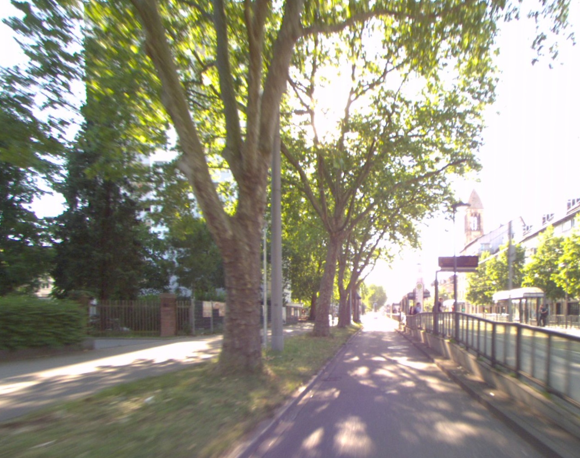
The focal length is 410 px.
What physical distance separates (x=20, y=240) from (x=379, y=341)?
17.0 meters

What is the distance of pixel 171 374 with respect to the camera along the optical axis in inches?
397

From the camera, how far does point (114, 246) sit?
2502 centimetres

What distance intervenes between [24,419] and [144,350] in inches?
391

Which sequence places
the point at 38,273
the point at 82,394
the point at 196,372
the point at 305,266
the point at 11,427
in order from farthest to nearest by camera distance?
1. the point at 305,266
2. the point at 38,273
3. the point at 196,372
4. the point at 82,394
5. the point at 11,427

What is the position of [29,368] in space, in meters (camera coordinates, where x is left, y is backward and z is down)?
(6.36, -11.44, 3.59)

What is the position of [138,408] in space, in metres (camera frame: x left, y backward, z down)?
(2.31, -6.65, 2.82)

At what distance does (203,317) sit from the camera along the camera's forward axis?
1134 inches

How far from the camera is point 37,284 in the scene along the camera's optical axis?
22.4m

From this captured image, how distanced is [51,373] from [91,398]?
11.9ft

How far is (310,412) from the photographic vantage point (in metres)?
7.03

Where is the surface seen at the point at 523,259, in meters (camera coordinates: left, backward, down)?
(-39.09, -63.70, 4.46)

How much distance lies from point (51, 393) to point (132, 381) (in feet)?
4.90

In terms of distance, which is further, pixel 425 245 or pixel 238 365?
pixel 425 245

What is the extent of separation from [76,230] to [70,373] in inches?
624

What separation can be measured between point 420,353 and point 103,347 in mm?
12341

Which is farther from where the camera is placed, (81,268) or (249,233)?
(81,268)

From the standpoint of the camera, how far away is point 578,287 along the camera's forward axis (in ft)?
123

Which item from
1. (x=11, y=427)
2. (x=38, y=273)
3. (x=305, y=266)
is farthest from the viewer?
(x=305, y=266)

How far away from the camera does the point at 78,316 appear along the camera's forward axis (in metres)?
14.4

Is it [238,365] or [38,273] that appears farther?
[38,273]

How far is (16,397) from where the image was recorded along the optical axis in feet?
25.7

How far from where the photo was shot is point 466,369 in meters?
9.15
